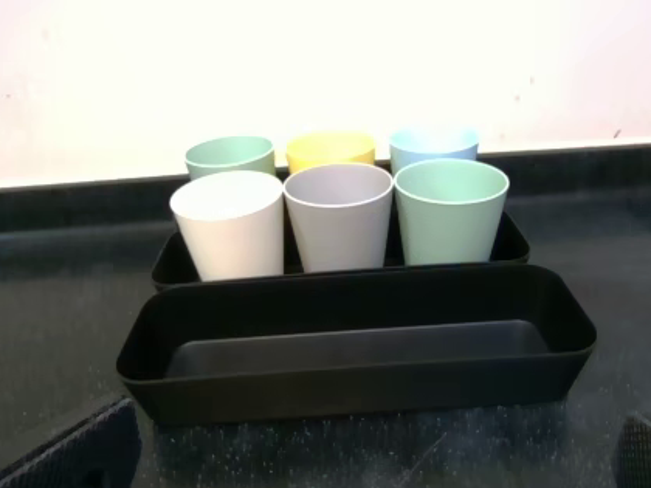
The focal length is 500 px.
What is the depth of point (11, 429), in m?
0.287
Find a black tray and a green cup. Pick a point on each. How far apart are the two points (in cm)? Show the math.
Black tray: pixel (420, 338), depth ≈ 33.1 cm
Green cup: pixel (448, 188), depth ≈ 35.6 cm
Difference in the image plane ≈ 10.6 cm
Depth difference = 35.6 − 33.1 = 2.5 cm
Straight-line distance = √(difference in the image plane² + depth difference²) = √(10.6² + 2.5²) = 10.9 cm
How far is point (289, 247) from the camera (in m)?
0.368
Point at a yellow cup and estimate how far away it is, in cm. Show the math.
Pixel: (327, 146)
Edge pixels: (285, 155), (373, 144)
Apparent span = √((373 − 285)² + (155 − 144)²) = 89 px
Real span ≈ 7.4 cm
Depth = focal length × real span ÷ apparent span = 500 × 7.4 ÷ 89 = 41.6 cm
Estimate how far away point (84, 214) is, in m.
0.475
